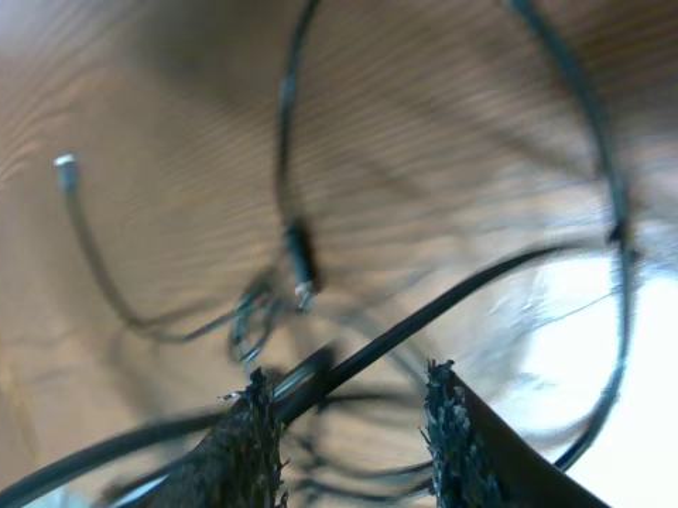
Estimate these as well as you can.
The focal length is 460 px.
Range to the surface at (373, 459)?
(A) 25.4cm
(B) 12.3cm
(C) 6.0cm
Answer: A
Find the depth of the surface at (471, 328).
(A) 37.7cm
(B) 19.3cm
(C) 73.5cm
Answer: B
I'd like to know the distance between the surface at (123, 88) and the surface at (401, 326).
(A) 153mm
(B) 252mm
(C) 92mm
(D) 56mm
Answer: B
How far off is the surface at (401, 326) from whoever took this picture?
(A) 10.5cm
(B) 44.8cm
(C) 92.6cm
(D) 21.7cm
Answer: D
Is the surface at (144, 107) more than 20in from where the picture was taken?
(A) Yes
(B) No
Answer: B
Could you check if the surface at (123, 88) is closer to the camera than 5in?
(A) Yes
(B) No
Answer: B
